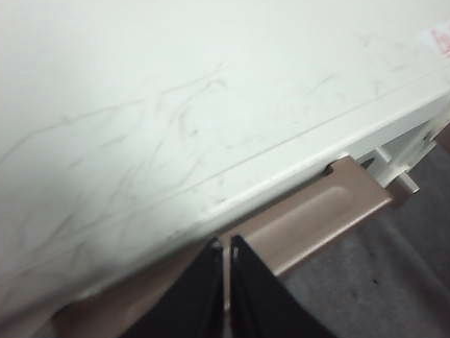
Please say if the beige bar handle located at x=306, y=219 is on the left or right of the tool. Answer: right
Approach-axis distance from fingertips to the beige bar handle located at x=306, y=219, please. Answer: about 5cm
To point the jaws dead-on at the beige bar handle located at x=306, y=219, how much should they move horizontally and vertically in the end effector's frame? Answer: right 3cm, down 2cm
